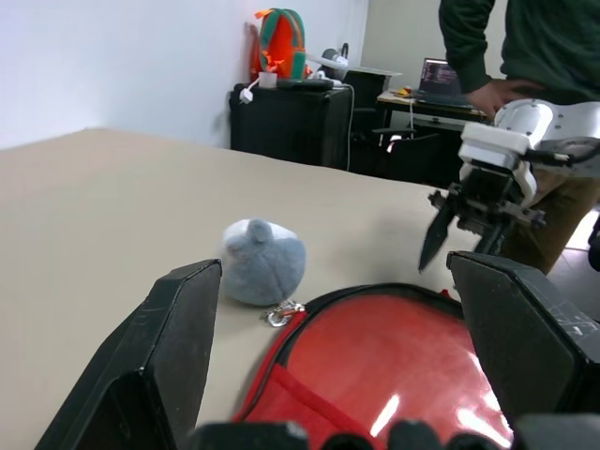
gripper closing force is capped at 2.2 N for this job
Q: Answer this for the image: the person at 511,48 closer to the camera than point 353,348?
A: no
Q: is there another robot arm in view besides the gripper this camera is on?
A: yes, on the right
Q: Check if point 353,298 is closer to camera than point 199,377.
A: no
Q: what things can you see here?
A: a grey and white plush toy, a red pouch with a metal clasp, a table, a robot arm, a backpack, a black cabinet, a laptop and a person
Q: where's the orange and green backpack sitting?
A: it's on top of the black cabinet in the background.
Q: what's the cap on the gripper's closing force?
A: 2.2 N
